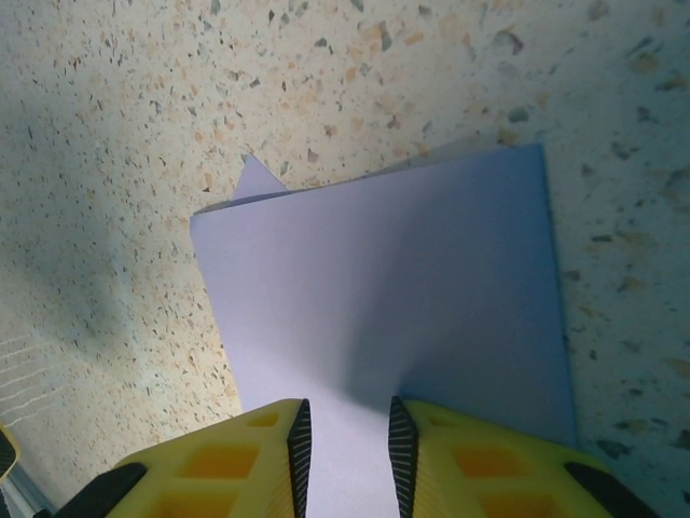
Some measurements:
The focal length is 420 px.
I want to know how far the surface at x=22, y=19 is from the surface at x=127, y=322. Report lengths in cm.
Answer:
roughly 12.3 centimeters
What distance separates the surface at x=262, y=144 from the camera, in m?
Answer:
roughly 0.098 meters
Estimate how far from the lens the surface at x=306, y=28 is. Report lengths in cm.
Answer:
roughly 8.3 centimeters
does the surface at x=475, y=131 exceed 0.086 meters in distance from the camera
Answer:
no
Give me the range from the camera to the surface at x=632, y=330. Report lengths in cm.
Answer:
roughly 6.1 centimeters
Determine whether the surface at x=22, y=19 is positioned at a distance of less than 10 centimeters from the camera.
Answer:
no
